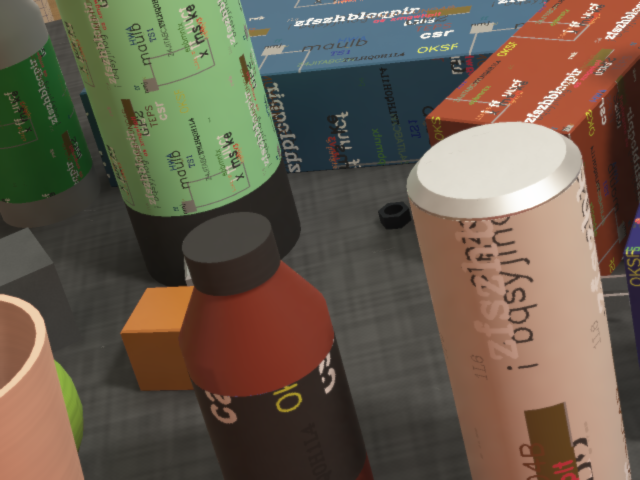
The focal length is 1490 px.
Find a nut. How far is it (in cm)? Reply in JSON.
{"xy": [394, 215], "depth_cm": 68.4}
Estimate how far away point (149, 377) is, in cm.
61.7
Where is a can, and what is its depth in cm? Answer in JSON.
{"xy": [520, 303], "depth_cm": 44.2}
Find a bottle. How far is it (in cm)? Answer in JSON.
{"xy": [265, 360], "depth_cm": 48.2}
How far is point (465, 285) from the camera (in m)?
0.44
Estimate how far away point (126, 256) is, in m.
0.72
